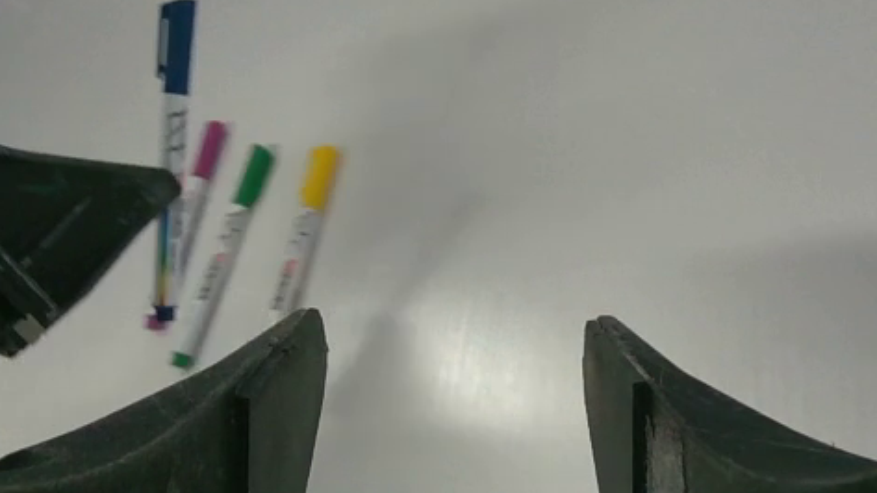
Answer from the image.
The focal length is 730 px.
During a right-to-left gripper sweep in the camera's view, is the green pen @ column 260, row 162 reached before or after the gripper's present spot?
after

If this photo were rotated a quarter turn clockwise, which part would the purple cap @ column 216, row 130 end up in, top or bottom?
top

